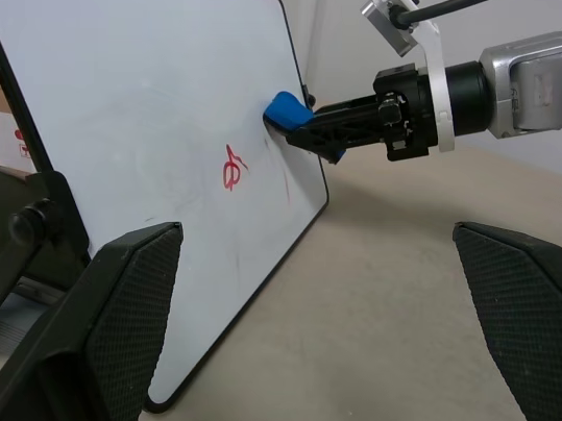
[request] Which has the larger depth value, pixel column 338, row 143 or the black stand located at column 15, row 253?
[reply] pixel column 338, row 143
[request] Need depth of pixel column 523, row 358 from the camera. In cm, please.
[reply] 7.6 cm
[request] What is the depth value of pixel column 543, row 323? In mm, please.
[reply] 71 mm
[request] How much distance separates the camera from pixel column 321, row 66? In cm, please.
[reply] 88.7 cm
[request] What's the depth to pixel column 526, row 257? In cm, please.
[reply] 7.5 cm
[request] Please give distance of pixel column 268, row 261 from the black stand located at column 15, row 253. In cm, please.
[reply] 15.7 cm
